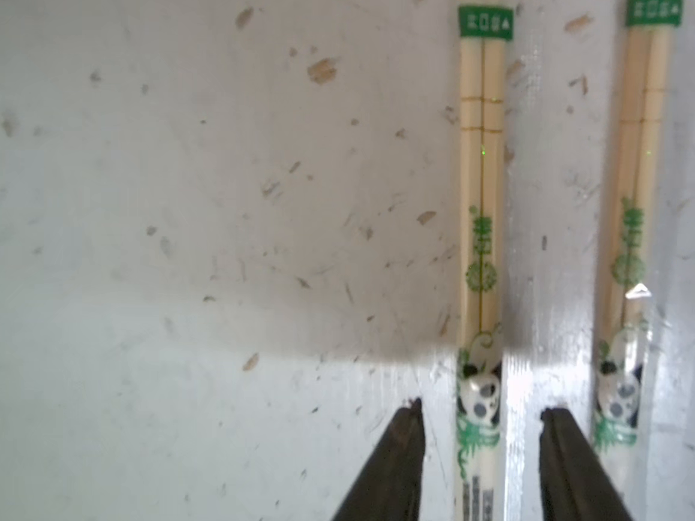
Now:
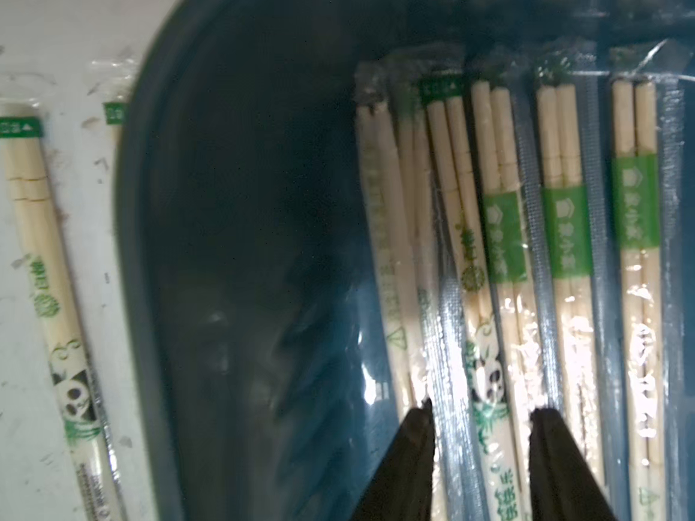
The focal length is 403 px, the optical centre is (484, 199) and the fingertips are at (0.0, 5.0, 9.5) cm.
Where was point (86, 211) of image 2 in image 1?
[538, 150]
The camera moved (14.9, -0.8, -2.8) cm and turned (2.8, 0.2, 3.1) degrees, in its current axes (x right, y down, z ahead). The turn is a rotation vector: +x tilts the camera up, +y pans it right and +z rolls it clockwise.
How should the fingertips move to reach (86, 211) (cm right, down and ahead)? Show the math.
Same point in image 1: (538, 150)
Lens distortion: small
With the camera's turn undone = (538, 150) rotated by (-2.8, -0.2, -3.1) degrees = (534, 167)
Shift in x = 534 - 86 = 448 px
Pixels from centre = 534 - 484 = 50 px
Depth = (focal length * move right - pixels from centre * move ahead) / shift = (403 * 14.9 - 50 * (-2.8)) / 448 = (6004.7 - (-140)) / 448 = 6144.7 / 448 = 13.7 cm
Right of the camera = (x - centre x) * depth / focal length = (86 - 484) * 13.7 / 403 = -13.5 cm
Down from the camera = (y - centre y) * depth / focal length = (211 - 199) * 13.7 / 403 = 0.4 cm
From the fingertips = (right, down, depth) - fingertips = (-13.5, 0.4, 13.7) - (0.0, 5.0, 9.5) = (-13.5, -4.6, 4.2) cm
Would the fingertips close on that exact spot? no
